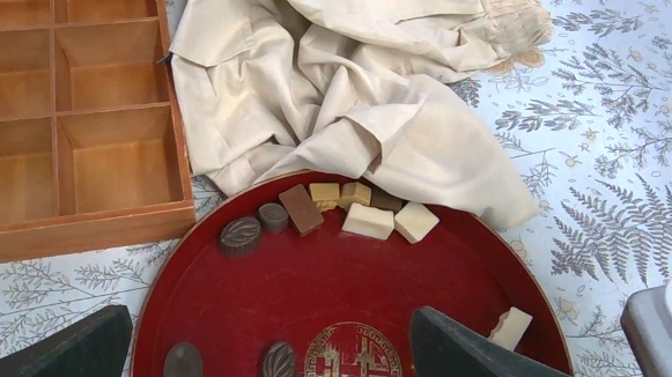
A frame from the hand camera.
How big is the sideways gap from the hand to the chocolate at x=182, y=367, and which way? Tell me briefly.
It's 6.0 cm to the left.
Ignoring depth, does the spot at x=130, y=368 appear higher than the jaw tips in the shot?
No.
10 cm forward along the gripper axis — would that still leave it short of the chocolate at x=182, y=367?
no
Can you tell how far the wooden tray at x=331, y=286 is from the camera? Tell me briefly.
It's roughly 37.1 cm from the lens.
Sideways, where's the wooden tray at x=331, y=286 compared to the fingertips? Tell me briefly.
4.1 cm to the right, more or less.
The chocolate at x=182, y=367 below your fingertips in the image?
Yes.
